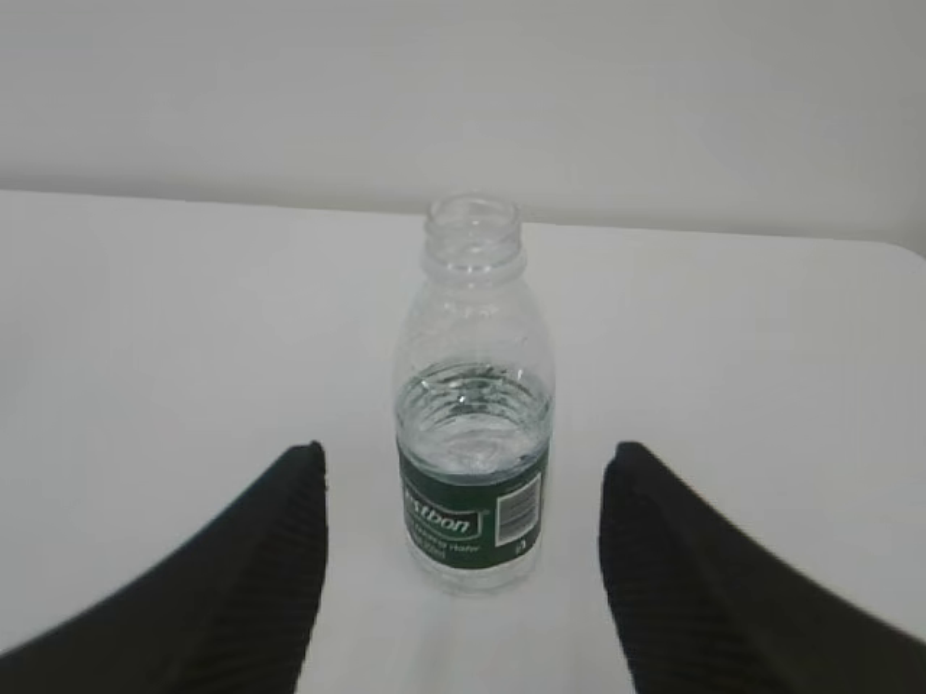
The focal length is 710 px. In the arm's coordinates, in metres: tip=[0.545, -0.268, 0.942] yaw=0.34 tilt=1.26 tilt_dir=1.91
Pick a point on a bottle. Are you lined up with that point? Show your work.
Bottle: pixel (476, 420)
Spot straight below the gripper: below the picture
Gap right in the picture ≈ 0.007 m
Gap up in the picture ≈ 0.076 m
Picture right, in the arm's axes = (cos(yaw), sin(yaw)) = (cos(0.34), sin(0.34)) = (0.943, 0.333)
Picture up, in the arm's axes = (-sin(yaw), cos(yaw)) = (-0.333, 0.943)
Move = gap right × picture right + gap up × picture up = 0.007 × (0.943, 0.333) + 0.076 × (-0.333, 0.943) = (-0.019, 0.074) m
New position = tip + move = (0.545, -0.268) + (-0.019, 0.074) = (0.526, -0.194) m
Length of the move = √((-0.019)² + 0.074²) = 0.076 m
Lined up (within 0.02 m)? 0.076 ≥ 0.02, so no
